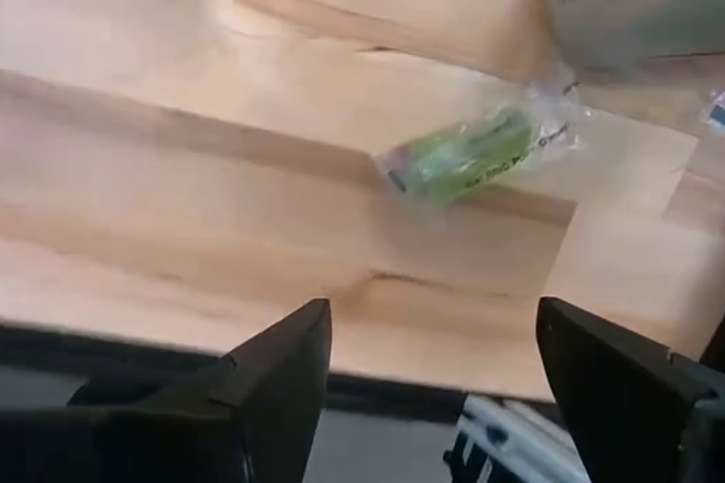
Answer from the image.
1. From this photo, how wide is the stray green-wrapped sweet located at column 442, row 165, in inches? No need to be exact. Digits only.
1
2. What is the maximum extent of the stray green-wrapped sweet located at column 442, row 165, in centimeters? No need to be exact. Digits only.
6
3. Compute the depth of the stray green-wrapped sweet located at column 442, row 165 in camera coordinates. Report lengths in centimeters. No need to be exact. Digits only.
16
